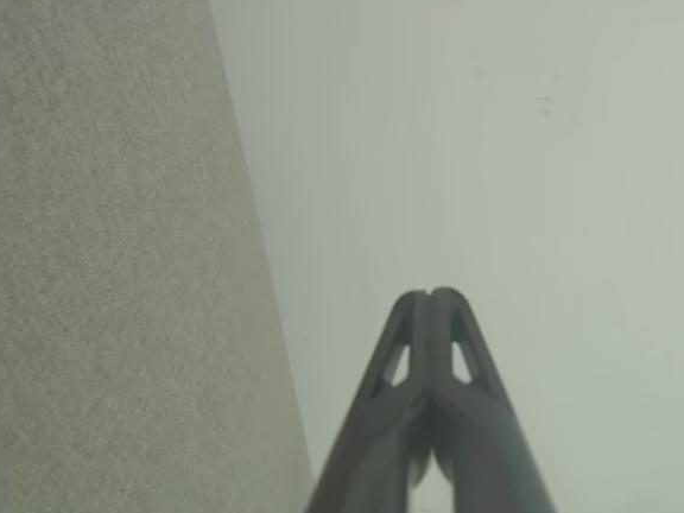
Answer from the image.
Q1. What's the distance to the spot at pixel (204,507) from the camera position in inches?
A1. 12.1 inches

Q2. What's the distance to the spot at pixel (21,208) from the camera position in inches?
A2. 7.8 inches

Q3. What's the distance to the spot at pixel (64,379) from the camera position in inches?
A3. 8.4 inches

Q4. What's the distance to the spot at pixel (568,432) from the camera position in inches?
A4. 30.6 inches

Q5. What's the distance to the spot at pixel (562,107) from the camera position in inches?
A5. 21.5 inches

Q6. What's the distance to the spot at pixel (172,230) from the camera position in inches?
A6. 11.2 inches

